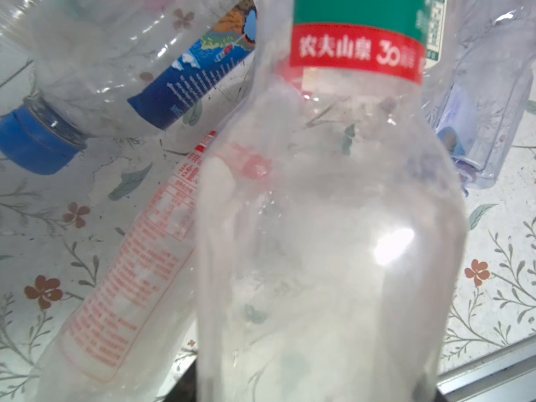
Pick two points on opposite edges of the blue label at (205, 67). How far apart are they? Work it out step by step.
True span ≈ 2.2 cm
Opposite edges: (189, 49), (218, 82)
Apparent span = √((218 - 189)² + (82 - 49)²) = 44 px
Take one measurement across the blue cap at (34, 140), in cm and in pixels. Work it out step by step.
True span ≈ 2.2 cm
Opposite edges: (16, 163), (46, 126)
Apparent span = √((46 - 16)² + (163 - 126)²) = 48 px
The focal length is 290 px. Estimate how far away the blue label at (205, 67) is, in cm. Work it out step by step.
Depth = focal length · true span / apparent span = 290 · 2.2 / 44 = 14.5 cm
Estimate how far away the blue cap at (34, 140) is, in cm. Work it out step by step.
Depth = focal length · true span / apparent span = 290 · 2.2 / 48 = 13.3 cm
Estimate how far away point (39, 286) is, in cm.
17.7
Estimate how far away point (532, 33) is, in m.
0.165
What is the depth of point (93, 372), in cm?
12.5
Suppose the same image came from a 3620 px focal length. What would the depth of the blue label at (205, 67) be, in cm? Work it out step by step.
Depth = focal length · true span / apparent span = 3620 · 2.2 / 44 = 181.0 cm
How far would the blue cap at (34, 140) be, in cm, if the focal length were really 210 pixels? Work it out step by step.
Depth = focal length · true span / apparent span = 210 · 2.2 / 48 = 9.6 cm
